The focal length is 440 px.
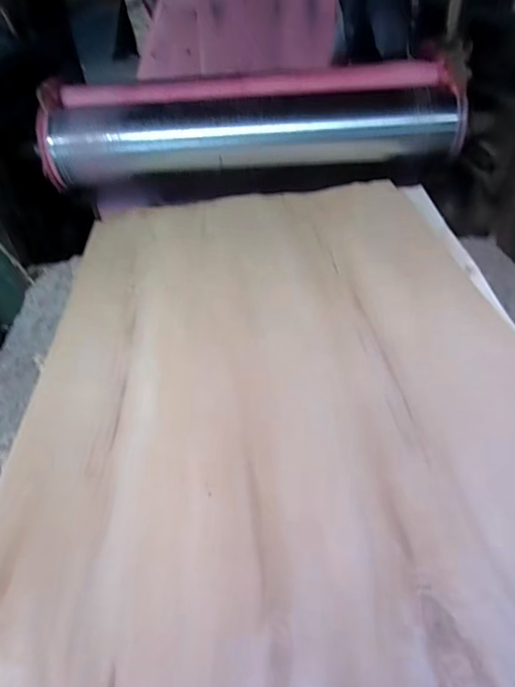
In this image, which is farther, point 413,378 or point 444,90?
point 444,90

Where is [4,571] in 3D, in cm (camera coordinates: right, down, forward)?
(-29.1, 26.2, 50.5)

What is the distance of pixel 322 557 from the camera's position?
19.79 inches

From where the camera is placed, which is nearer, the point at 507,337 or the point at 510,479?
the point at 510,479

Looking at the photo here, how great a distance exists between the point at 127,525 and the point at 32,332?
652 millimetres

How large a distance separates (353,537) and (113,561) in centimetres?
28.3

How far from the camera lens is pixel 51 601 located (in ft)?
1.56

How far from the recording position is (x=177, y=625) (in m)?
0.46

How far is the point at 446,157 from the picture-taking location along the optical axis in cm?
119.0

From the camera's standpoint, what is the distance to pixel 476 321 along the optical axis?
2.663ft

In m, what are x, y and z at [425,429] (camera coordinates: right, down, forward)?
(0.250, 0.127, 0.653)

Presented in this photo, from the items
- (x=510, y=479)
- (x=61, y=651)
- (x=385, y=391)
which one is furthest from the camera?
(x=385, y=391)

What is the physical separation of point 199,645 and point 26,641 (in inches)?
6.84

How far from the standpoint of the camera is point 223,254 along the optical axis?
1016 mm

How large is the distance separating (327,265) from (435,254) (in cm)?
24.0

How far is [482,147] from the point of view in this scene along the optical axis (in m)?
1.25

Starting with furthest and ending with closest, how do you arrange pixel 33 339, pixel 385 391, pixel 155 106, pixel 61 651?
pixel 155 106 → pixel 33 339 → pixel 385 391 → pixel 61 651

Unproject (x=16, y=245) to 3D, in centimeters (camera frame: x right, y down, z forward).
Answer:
(-65.0, -26.3, 118.4)

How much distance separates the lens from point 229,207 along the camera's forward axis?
1.17 m

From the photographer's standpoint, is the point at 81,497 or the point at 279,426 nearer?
the point at 81,497

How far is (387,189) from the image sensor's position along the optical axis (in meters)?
1.20

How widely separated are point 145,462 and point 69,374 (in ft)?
0.84

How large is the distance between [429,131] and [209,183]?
2.063 ft
